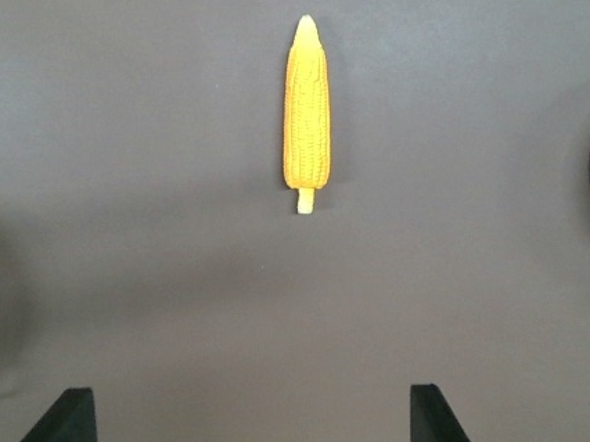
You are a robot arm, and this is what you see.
Prompt: Is the spot at (153,7) further back in the scene than the spot at (241,365)? (Y/N)
Response: N

Prompt: Is the spot at (489,419) further back in the scene than the spot at (298,96)? (Y/N)
Response: Y

Prompt: How far does the camera sit from the spot at (184,359)?
Response: 65.6 cm

Prompt: What's the length of the vector from the spot at (247,169) to the spot at (417,248)?
Response: 21.5 cm

Prompt: How far off is the spot at (417,248) from whoever took this picture?
Response: 62.0 cm

Prompt: Work out how far the spot at (247,169) is from the camera's viewpoint.
Response: 60.6 cm

Prompt: dist the spot at (489,419) to the spot at (184,359)?
Response: 37.8 cm

Prompt: I need the actual distance from the spot at (298,96) to the spot at (241,365), not the on-screen one.
Response: 32.8 cm

